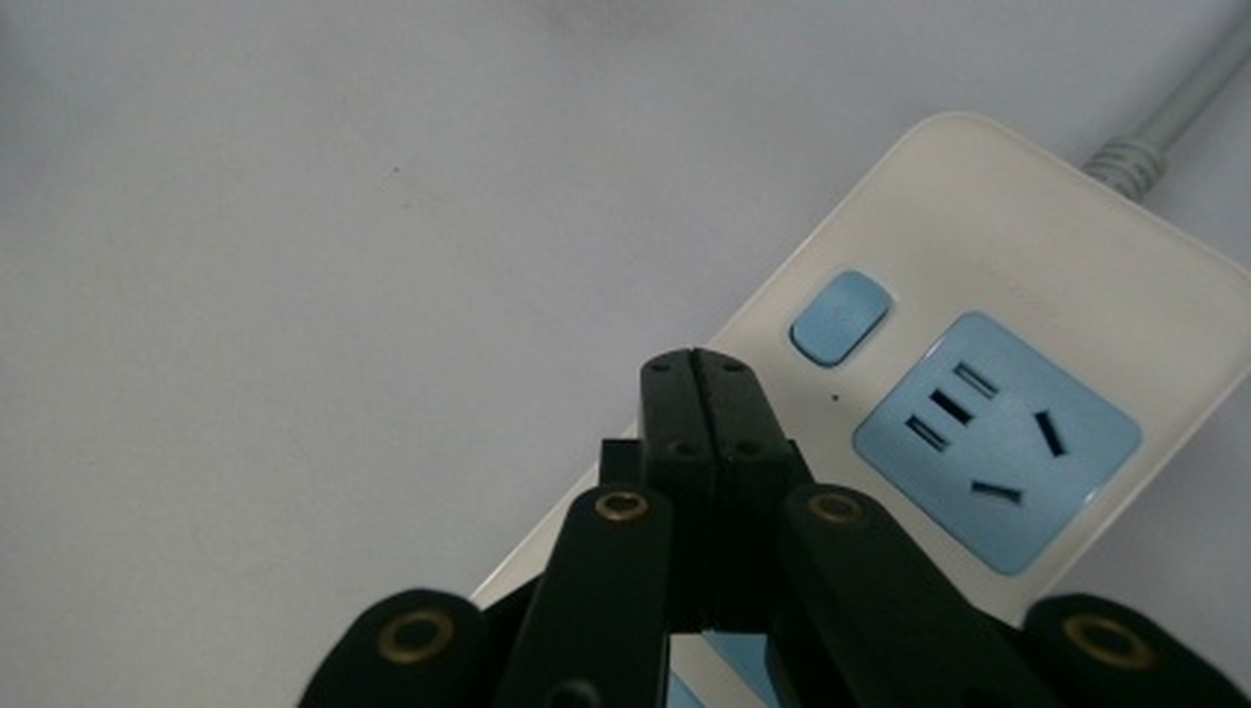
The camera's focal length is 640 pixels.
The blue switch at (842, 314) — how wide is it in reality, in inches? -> 0.5 inches
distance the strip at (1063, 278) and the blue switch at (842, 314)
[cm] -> 3.8 centimetres
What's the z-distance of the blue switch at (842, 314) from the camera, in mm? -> 119 millimetres
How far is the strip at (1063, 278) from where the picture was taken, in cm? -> 11.3 centimetres
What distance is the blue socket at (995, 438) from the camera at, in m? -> 0.109 metres
